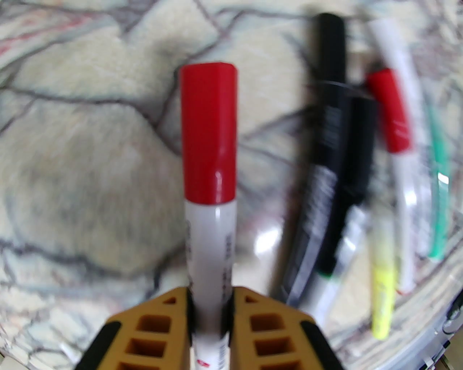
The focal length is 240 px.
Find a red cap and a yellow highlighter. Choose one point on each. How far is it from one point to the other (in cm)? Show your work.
Red cap: pixel (208, 85), depth ≈ 5.7 cm
Yellow highlighter: pixel (383, 245), depth ≈ 9.7 cm
Offset in the image plane ≈ 10.8 cm
Depth offset = 9.7 - 5.7 = 4.0 cm
Straight-line distance = sqrt(offset in the image plane^2 + depth offset^2) = sqrt(10.8^2 + 4.0^2) = 11.5 cm
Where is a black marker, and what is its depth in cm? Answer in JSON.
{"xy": [331, 139], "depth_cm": 7.8}
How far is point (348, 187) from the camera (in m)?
0.084
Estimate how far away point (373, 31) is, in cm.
7.1
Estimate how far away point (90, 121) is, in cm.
8.6
